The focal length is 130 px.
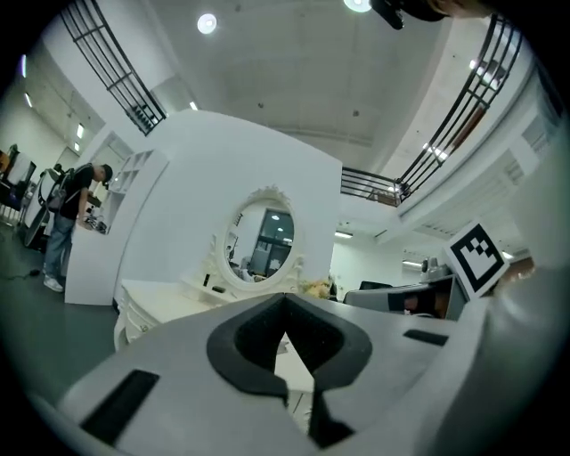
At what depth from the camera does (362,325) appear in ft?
0.178

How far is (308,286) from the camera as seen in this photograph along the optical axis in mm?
657

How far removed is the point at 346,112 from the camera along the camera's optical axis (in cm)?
323.8

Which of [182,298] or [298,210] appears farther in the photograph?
[298,210]

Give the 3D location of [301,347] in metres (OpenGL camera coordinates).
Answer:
(0.012, -0.088, -0.077)

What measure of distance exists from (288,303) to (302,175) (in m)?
1.036

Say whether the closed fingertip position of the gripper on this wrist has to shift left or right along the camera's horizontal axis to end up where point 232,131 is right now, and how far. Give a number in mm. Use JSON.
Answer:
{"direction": "left", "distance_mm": 670}

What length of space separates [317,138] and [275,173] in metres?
4.446

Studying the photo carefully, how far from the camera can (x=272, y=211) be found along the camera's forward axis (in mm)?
961

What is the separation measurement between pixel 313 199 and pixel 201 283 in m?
0.912

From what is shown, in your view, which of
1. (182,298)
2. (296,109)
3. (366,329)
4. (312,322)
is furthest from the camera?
(296,109)

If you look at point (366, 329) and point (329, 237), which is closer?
point (366, 329)

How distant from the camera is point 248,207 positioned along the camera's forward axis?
3.224ft

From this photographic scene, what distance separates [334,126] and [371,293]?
5.312 metres

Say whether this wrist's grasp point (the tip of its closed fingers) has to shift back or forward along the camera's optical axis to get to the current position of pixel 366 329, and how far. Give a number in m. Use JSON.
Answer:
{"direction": "back", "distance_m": 0.060}

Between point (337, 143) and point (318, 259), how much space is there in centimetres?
500.3

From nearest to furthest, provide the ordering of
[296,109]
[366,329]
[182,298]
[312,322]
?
[366,329] < [312,322] < [182,298] < [296,109]

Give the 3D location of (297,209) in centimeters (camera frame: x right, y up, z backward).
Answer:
(8.0, 11.6, -91.4)

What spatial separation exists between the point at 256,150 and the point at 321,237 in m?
1.056

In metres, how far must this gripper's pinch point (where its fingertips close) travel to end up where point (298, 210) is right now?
0.823

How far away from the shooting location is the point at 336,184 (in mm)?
966

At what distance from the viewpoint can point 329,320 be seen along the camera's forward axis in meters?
0.063

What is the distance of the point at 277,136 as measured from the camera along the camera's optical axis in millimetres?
1237

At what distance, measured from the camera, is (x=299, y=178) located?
1.008 metres

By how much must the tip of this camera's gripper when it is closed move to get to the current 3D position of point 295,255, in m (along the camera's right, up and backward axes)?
(0.049, -0.112, -0.653)

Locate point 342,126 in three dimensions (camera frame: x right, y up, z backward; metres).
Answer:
(1.907, 3.373, -3.684)
